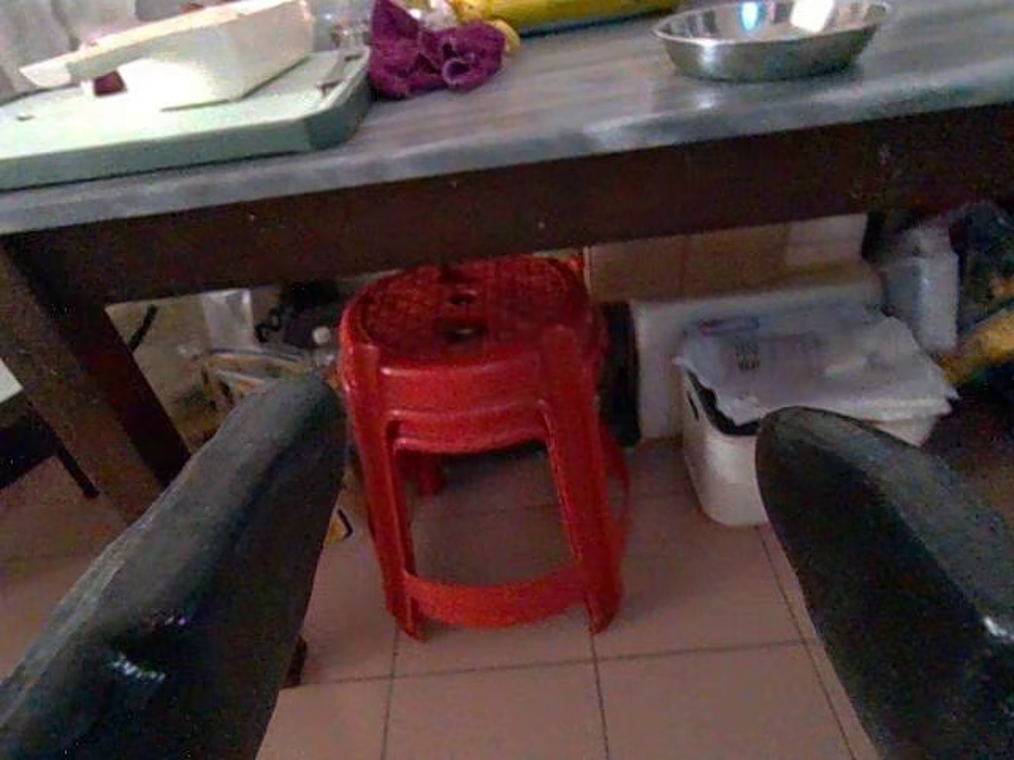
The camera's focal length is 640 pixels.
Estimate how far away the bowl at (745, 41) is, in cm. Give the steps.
Real size ≈ 12.6 cm
Edges: (664, 44), (870, 38)
Apparent size = √((870 - 664)² + (44 - 38)²) = 206 px
Distance from the camera = focal length · real size / apparent size = 640 · 12.6 / 206 = 39.1 cm
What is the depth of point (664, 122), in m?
0.38
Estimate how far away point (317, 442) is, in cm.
8.5
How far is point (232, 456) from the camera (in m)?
0.07
